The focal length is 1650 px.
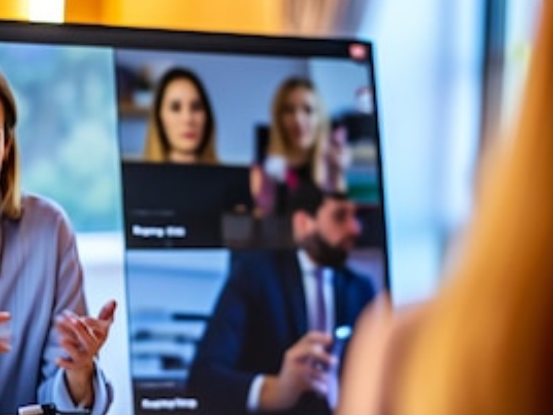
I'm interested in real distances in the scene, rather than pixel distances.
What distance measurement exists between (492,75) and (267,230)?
3005mm

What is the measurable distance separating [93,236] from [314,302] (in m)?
0.25

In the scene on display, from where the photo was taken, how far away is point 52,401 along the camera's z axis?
1.44 metres

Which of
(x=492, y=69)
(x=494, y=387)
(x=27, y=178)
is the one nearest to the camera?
(x=494, y=387)

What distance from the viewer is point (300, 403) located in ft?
5.20

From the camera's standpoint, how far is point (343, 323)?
1.61 m

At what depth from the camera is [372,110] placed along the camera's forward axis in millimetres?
1665

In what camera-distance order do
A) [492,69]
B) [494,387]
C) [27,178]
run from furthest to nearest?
[492,69]
[27,178]
[494,387]

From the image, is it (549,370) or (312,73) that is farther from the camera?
(312,73)

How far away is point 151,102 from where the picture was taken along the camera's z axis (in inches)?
59.6

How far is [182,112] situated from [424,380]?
943 millimetres

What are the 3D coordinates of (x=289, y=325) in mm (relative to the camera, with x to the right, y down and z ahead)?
(13, 112, 1569)

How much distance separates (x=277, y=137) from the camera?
1595mm

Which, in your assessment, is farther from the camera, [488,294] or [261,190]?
[261,190]

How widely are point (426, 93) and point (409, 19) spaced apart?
22 cm

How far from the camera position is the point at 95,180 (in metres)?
1.47

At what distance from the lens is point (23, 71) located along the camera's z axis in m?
1.44

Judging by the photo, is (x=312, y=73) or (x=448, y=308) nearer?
(x=448, y=308)

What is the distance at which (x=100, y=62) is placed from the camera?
149 cm

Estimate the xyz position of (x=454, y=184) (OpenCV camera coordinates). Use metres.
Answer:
(0.49, -0.06, 4.54)

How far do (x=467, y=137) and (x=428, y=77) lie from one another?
0.67 feet

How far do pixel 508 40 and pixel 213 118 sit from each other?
303cm

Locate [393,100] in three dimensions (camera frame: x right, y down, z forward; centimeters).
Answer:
(33, -30, 466)
